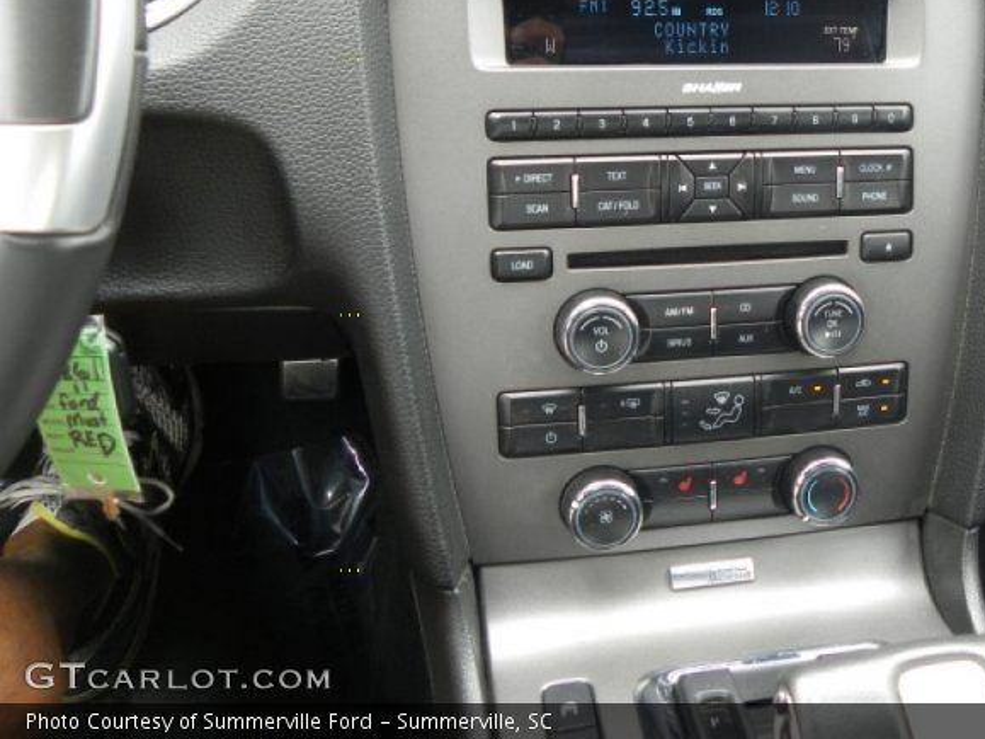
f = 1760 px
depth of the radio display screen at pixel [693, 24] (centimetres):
76.9
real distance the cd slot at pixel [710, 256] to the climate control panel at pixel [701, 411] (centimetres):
7.4
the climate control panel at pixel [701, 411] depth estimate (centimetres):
81.4
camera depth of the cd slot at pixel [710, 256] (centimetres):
79.7
